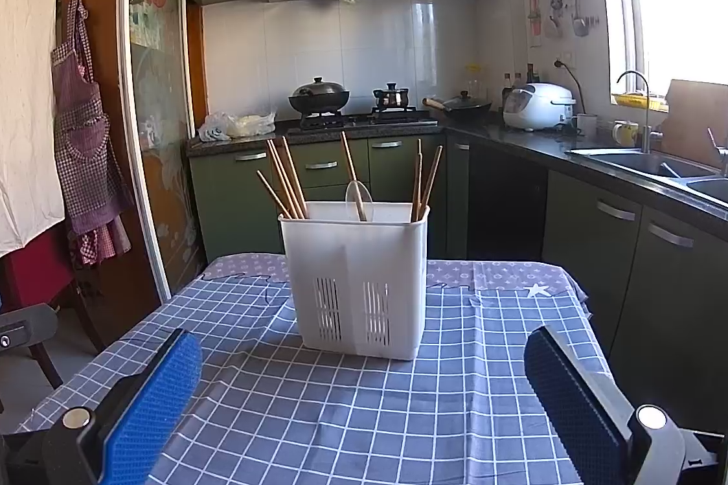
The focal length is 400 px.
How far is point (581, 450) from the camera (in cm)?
7.1
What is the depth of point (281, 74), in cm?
220.7
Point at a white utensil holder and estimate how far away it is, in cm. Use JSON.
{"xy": [355, 275], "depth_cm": 38.3}
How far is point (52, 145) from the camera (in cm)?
106.2
